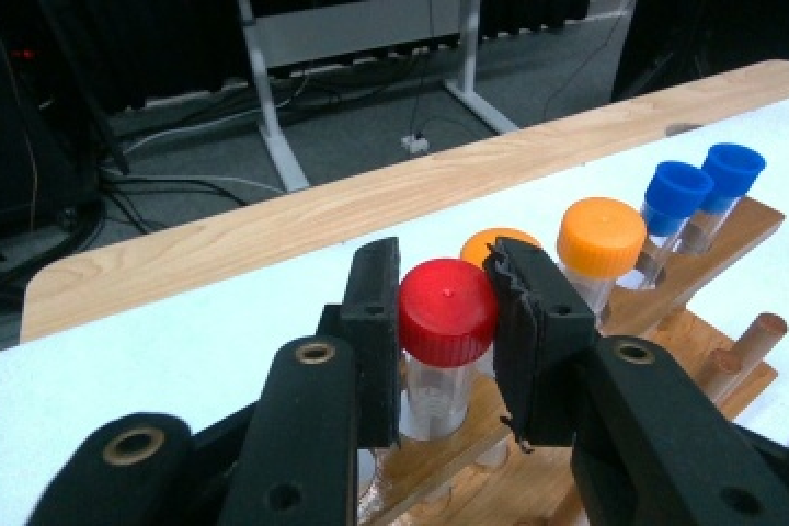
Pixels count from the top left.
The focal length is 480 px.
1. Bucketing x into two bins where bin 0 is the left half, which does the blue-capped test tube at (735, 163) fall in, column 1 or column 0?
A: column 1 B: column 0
A
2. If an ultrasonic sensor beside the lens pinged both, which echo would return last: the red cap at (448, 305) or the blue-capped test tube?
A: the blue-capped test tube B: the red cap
A
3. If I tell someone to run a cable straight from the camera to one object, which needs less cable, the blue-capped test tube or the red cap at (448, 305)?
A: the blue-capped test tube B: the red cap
B
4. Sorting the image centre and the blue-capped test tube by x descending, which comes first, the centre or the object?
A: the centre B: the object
B
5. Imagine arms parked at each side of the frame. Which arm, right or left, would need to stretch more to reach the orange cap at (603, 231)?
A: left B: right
A
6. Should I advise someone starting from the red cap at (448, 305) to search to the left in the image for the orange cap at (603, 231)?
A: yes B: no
B
